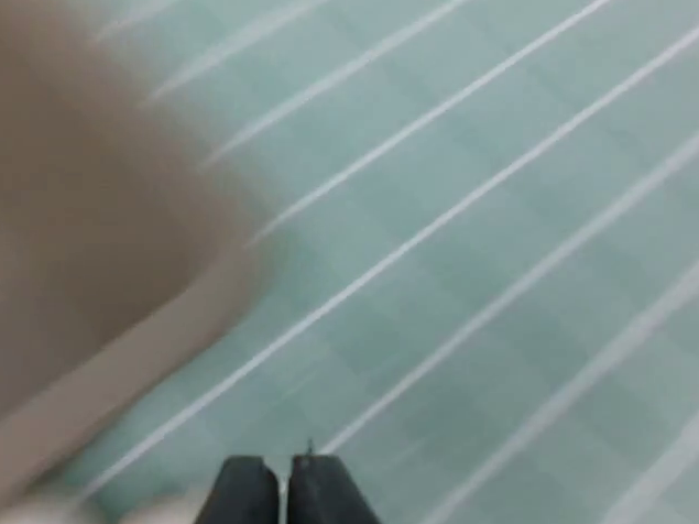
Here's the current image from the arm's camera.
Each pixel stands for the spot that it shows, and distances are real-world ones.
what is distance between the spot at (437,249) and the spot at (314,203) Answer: ~4.6 centimeters
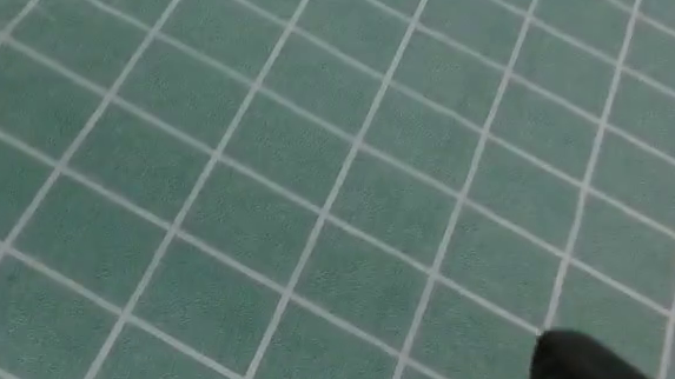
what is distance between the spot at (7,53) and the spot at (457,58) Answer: ~20.0 centimeters
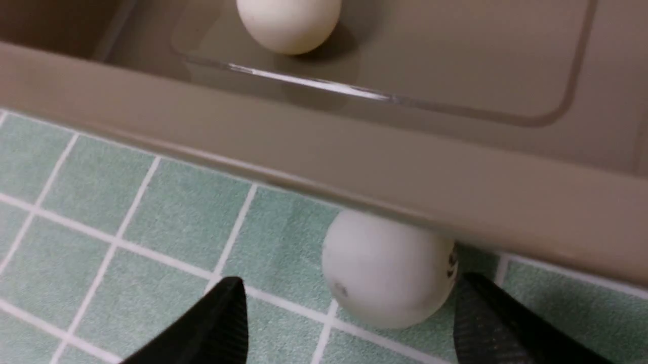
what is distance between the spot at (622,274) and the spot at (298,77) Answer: ~15.2 centimeters
